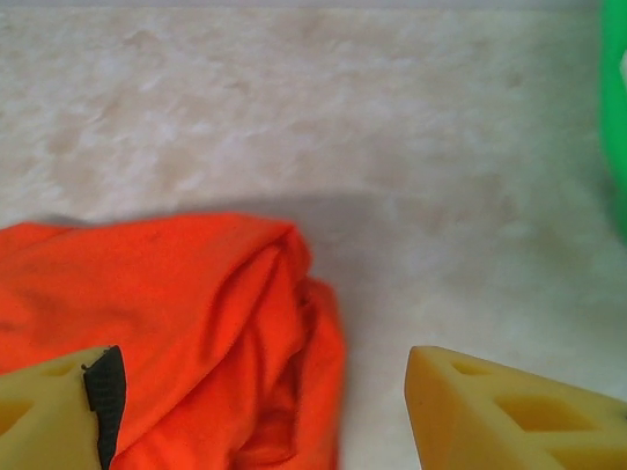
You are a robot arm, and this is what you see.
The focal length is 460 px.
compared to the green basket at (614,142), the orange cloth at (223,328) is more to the left in this shot.
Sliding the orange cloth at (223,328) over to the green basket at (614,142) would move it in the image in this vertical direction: up.
